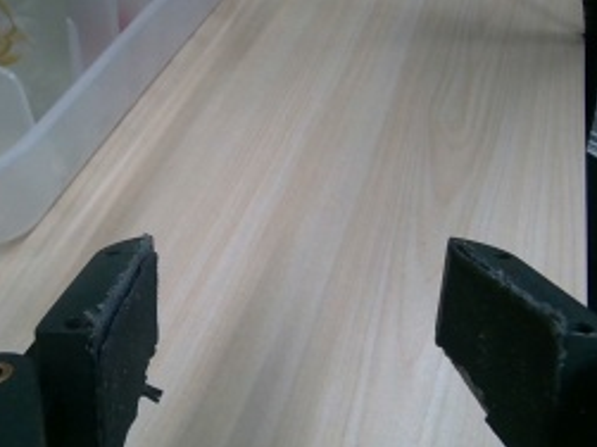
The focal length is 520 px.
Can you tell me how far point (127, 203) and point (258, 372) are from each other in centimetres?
8.3

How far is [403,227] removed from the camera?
225 mm

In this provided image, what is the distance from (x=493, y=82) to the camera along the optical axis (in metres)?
0.302

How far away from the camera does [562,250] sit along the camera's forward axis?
23.9 centimetres

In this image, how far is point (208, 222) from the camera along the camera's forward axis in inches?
8.00

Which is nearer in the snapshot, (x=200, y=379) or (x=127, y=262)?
(x=127, y=262)

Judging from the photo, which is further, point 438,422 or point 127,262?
point 438,422

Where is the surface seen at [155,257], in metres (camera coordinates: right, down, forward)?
(-0.028, 0.007, 0.099)

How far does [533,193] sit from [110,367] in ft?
0.769

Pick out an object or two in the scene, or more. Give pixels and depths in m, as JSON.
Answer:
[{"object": "wooden table", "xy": [369, 136], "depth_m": 0.253}]

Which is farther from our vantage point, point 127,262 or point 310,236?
point 310,236

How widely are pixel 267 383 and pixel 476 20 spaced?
0.273 metres

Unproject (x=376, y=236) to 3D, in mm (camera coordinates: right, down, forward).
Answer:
(32, 6, 219)

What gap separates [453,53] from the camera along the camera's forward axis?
1.015 ft

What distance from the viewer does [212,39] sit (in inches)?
10.54

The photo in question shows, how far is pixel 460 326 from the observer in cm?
9.6

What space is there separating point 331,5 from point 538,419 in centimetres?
28.2

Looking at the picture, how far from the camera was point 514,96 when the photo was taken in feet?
0.981
